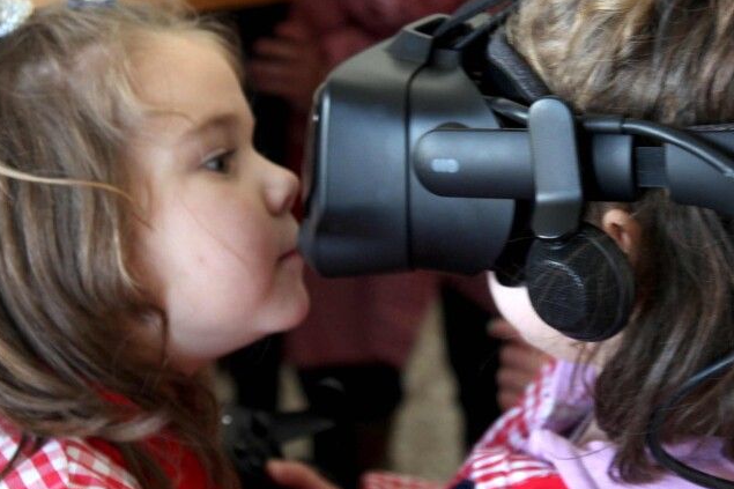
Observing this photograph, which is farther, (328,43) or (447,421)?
(447,421)

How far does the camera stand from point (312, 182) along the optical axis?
711mm

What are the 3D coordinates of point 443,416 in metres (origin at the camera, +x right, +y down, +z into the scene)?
(0.13, 0.28, 2.09)

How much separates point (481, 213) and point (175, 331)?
11.9 inches

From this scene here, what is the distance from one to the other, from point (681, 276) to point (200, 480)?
0.36m

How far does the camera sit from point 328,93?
2.26ft

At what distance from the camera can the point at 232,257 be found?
33.9 inches

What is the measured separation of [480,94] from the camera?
678 millimetres

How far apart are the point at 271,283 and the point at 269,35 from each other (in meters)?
0.75

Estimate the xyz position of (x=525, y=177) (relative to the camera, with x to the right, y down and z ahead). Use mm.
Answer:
(77, -32, 619)

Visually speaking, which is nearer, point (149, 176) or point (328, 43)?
point (149, 176)

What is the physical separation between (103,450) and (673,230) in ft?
1.25

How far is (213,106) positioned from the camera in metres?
0.88

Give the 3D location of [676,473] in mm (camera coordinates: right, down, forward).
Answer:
(164, 121, 668)

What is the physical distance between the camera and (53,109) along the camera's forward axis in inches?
33.2

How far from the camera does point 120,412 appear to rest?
0.82m

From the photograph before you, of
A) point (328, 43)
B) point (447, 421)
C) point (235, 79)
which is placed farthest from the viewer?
point (447, 421)

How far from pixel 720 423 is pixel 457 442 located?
1.32 meters

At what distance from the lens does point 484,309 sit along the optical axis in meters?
1.58

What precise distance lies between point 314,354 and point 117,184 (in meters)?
0.92

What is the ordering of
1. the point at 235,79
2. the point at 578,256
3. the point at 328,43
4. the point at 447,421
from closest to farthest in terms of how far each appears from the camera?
the point at 578,256 < the point at 235,79 < the point at 328,43 < the point at 447,421

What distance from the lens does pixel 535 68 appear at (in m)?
0.70

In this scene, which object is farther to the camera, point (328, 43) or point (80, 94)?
point (328, 43)
